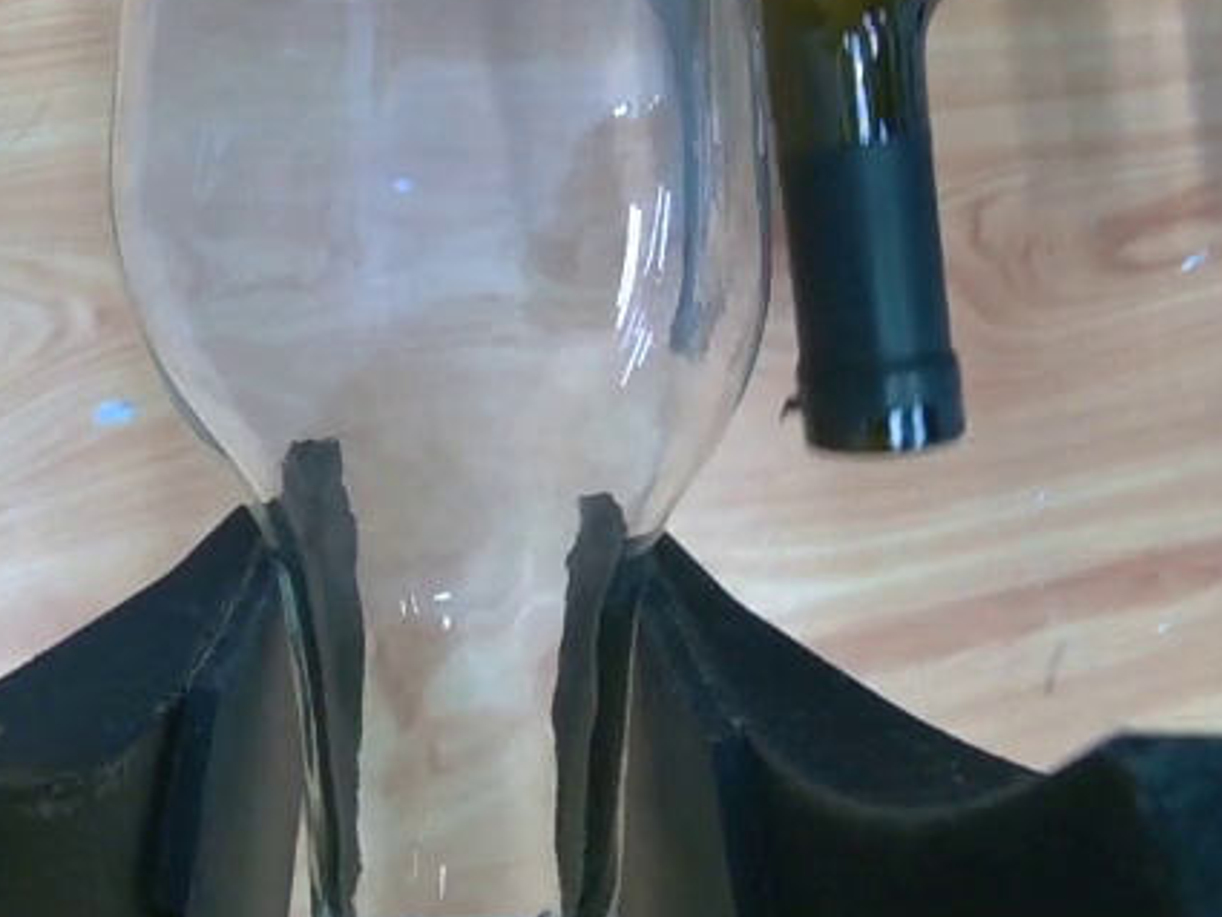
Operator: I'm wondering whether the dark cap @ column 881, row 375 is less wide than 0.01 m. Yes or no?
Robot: No.
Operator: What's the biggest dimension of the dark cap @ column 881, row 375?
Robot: Roughly 0.055 m.
